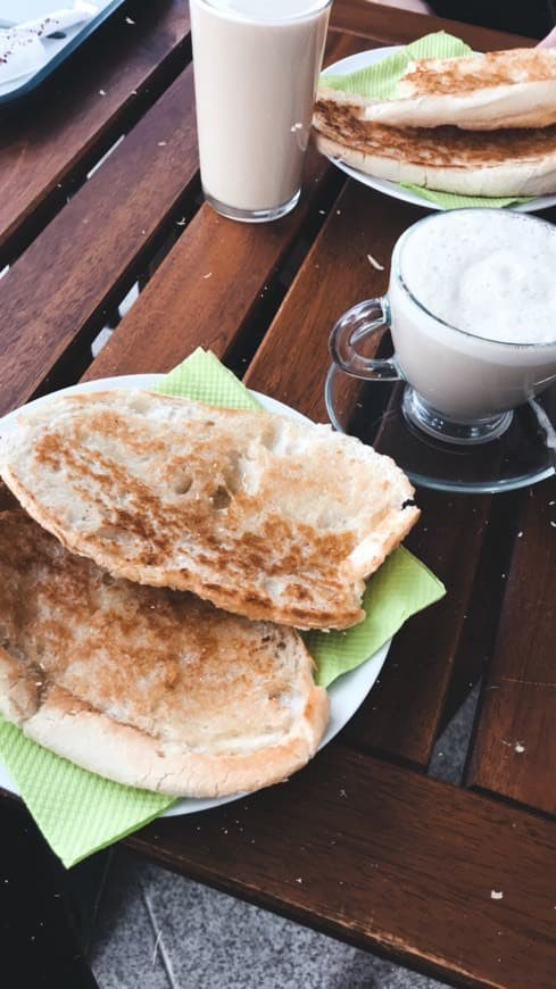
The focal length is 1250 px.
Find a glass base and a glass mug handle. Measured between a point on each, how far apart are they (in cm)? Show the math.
Glass base: pixel (450, 425), depth ≈ 65.0 cm
Glass mug handle: pixel (357, 332), depth ≈ 63.8 cm
Difference in the image plane ≈ 6.8 cm
Depth difference = 65.0 − 63.8 = 1.2 cm
Total distance = √(difference in the image plane² + depth difference²) = √(6.8² + 1.2²) = 6.9 cm
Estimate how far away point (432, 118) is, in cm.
76.0
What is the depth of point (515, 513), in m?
0.615
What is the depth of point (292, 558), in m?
0.552
